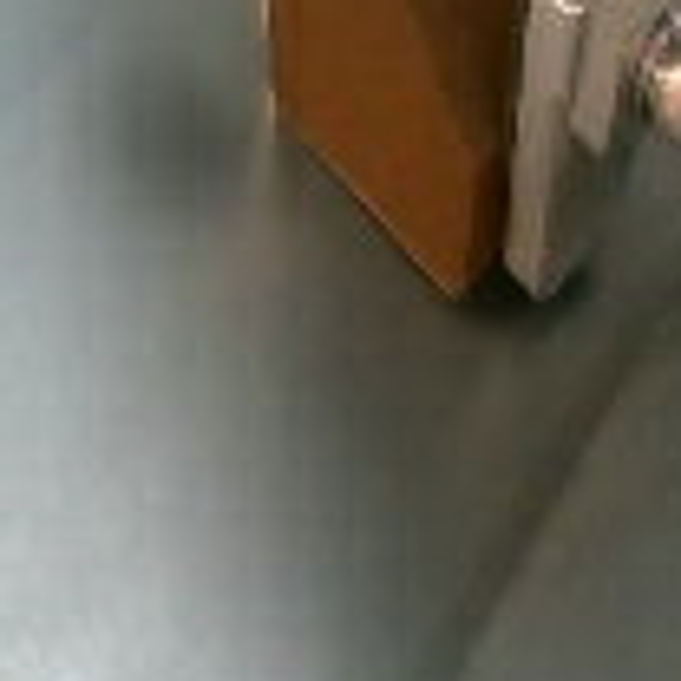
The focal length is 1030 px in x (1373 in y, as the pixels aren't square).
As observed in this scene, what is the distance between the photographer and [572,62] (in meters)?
0.107

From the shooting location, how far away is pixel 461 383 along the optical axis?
13.9 centimetres

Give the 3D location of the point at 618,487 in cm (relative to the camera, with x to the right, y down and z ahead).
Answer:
(3.6, 1.4, 13.1)

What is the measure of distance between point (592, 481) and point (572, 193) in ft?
0.094

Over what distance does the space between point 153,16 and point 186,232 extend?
33mm

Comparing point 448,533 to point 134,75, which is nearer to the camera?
point 448,533

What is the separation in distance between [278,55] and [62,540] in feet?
0.190

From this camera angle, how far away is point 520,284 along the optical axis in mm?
146

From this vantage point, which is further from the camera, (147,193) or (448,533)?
(147,193)

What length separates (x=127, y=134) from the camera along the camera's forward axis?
155 mm

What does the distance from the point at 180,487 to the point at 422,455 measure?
31mm

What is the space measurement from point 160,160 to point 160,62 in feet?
0.049

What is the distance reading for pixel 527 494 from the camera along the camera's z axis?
133mm

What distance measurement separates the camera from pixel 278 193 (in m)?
0.151

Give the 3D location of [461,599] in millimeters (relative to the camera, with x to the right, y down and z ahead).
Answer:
(15, 24, 127)

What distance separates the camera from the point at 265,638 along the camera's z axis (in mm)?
125

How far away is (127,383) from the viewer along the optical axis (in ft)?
0.454

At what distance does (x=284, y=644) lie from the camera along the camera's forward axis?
12.4 cm

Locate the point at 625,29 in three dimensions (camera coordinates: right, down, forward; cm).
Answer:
(3.0, -2.5, 10.6)

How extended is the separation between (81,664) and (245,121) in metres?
0.066

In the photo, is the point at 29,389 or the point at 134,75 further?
the point at 134,75
